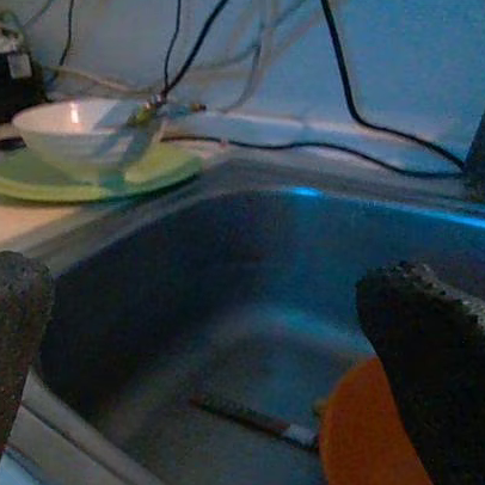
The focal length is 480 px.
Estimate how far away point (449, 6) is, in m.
0.43
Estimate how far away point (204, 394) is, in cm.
46.7
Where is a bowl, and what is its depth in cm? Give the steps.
Location: (81, 136)
Edge pixels: (31, 148), (159, 133)
Size in the image = sqrt((159 - 31)^2 + (148 - 133)^2) = 129 px
Physical size ≈ 12.7 cm
Depth = focal length * physical size / size in the image = 480 * 12.7 / 129 = 47.3 cm
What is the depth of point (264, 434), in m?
0.43
